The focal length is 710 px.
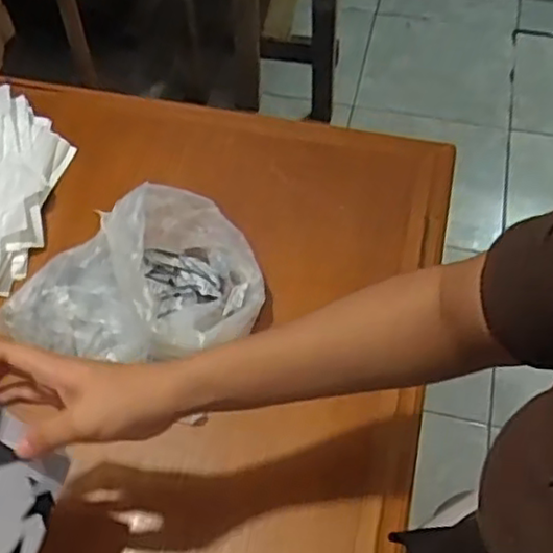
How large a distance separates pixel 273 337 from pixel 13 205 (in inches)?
15.01

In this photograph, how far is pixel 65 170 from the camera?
30.76 inches

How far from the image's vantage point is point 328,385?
46.3cm

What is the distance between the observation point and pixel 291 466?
609mm

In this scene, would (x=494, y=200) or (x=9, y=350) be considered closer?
(x=9, y=350)

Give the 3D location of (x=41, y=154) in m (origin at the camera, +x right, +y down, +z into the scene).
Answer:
(-0.258, -0.133, 0.757)

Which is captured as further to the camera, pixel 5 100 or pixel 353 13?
pixel 353 13

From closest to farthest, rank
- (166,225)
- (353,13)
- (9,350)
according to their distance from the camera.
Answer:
(9,350)
(166,225)
(353,13)

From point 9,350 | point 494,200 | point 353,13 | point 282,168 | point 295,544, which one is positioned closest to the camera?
point 9,350

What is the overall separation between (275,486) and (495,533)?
0.347 meters

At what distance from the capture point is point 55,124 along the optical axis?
2.606ft

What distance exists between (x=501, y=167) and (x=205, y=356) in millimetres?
1366

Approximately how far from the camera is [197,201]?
65.6 centimetres

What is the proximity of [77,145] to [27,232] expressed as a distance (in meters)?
0.134

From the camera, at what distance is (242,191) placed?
0.764 meters

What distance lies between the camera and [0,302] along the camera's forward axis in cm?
68.5

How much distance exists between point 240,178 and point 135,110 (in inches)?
6.47

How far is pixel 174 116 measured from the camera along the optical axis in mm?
814

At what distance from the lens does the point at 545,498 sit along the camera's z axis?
26.1cm

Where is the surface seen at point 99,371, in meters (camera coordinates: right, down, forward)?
(-0.114, 0.061, 0.452)

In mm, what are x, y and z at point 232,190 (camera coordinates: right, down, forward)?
(-48, -94, 763)

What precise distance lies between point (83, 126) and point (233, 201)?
19.8 cm
